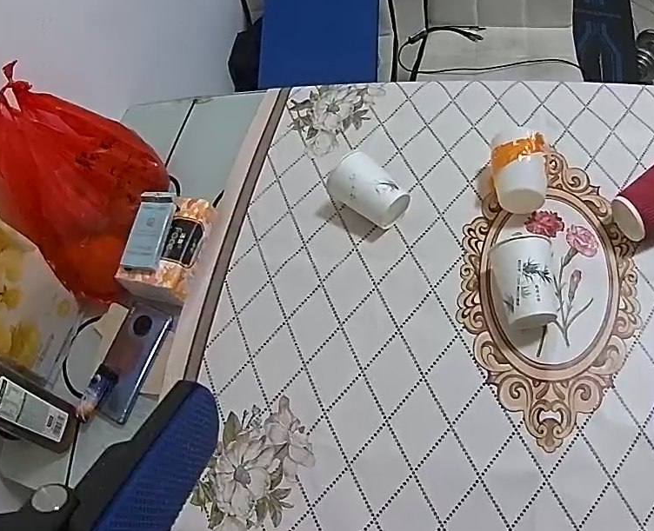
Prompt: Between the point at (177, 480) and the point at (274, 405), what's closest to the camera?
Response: The point at (177, 480), by the look of it.

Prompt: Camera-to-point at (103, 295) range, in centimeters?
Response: It's roughly 72.5 centimetres from the lens.

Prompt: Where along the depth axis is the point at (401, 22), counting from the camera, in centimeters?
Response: The depth is 170.2 centimetres.

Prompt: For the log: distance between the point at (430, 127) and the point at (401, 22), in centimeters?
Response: roughly 113.3 centimetres

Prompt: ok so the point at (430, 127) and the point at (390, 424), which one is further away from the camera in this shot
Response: The point at (430, 127).

